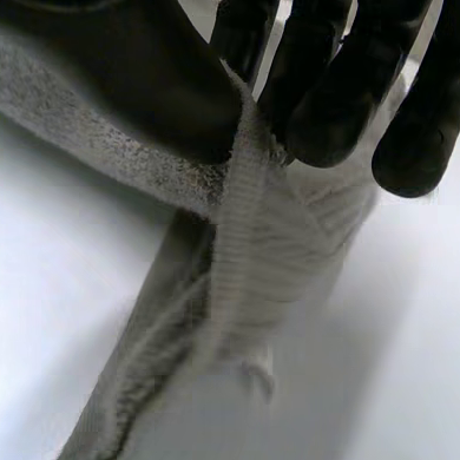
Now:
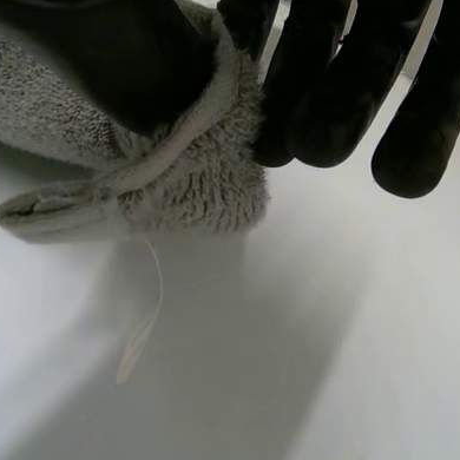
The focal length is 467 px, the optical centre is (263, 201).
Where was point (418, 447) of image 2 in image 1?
out of view
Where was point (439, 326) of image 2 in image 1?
out of view
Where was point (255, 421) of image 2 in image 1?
out of view
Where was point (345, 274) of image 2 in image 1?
out of view
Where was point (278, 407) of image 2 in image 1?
out of view
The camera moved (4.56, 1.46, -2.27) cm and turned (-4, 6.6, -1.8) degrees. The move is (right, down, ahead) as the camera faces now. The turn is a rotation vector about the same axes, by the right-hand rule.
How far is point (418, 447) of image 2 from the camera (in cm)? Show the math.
Match in image 1: out of view, so can't triangulate
Depth ≈ 26.1 cm
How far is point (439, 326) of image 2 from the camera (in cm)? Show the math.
Match in image 1: out of view, so can't triangulate
Depth ≈ 33.3 cm
